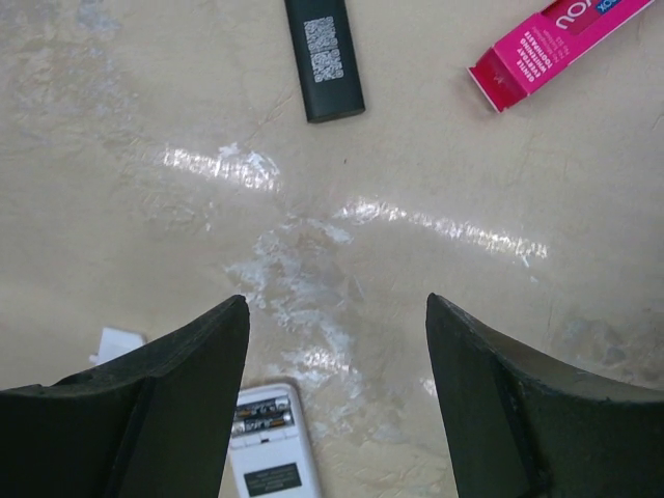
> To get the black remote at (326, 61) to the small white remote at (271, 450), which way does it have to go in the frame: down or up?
Down
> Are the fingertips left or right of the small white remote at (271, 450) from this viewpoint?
Right
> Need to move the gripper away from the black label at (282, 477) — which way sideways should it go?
Right
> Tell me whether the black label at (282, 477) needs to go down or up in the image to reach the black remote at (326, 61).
Up
